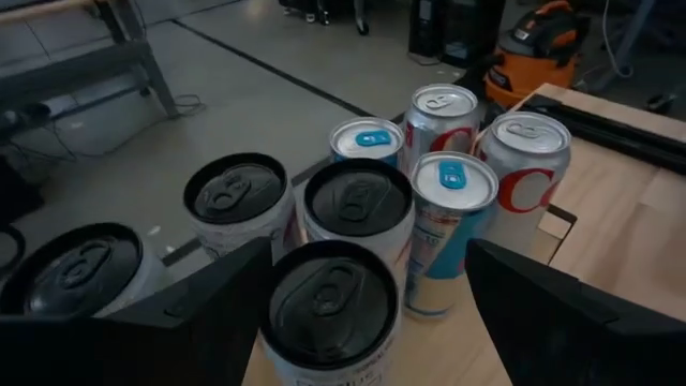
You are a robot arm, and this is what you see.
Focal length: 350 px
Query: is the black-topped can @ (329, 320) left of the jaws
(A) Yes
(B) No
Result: A
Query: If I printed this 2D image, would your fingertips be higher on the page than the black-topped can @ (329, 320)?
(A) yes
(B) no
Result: A
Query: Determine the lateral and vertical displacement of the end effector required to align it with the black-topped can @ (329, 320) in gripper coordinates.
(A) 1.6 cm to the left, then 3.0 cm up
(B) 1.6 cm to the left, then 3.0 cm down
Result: B
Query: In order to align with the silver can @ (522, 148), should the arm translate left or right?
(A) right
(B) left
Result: A
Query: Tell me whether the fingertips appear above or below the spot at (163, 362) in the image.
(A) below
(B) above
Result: B
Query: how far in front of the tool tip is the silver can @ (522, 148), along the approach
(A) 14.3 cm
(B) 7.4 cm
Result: A
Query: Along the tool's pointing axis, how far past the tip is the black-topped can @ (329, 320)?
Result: 0.6 cm.
